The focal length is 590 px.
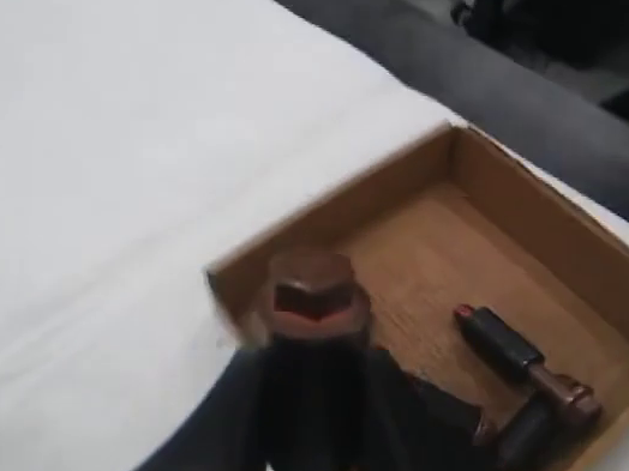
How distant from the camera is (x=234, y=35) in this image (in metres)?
0.41

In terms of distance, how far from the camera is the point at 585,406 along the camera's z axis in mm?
236

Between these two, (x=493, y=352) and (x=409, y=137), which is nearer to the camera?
(x=493, y=352)

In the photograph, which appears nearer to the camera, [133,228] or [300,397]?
[300,397]

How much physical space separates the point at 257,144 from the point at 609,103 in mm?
1290

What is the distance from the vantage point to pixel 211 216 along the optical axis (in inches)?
12.73

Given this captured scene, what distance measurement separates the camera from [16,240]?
1.028 ft

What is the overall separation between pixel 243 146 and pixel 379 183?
98 mm

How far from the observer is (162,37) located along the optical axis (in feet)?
1.35

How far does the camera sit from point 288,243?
0.28 meters

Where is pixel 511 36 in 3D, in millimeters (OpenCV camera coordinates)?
(499, -504, 1490)

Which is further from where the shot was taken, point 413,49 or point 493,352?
point 413,49

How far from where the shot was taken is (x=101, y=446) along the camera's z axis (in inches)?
9.96

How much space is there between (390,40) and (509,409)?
0.26 metres

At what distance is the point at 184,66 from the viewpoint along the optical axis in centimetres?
39.6

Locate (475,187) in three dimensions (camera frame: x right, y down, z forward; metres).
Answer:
(0.087, -0.026, 0.318)

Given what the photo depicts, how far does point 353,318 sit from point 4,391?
8.89 inches
